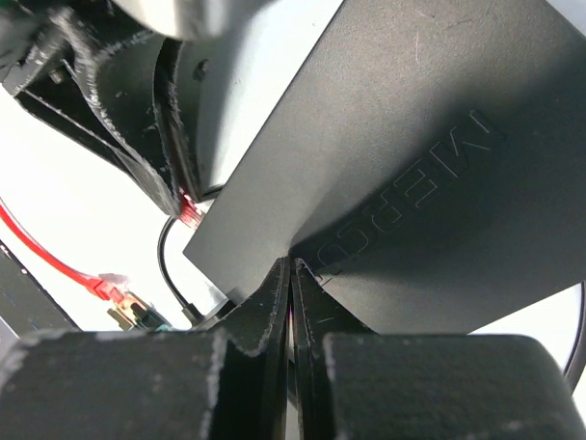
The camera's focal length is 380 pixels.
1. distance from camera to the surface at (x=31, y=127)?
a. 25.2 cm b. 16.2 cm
a
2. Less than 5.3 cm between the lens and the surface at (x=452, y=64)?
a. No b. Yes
a
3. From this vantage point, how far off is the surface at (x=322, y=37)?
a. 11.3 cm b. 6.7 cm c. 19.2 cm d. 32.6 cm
a
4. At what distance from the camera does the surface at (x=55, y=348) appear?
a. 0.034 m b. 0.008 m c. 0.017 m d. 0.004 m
a
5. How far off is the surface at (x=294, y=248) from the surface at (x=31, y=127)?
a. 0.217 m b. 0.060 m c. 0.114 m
a
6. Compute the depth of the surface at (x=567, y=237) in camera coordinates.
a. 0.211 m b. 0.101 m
b
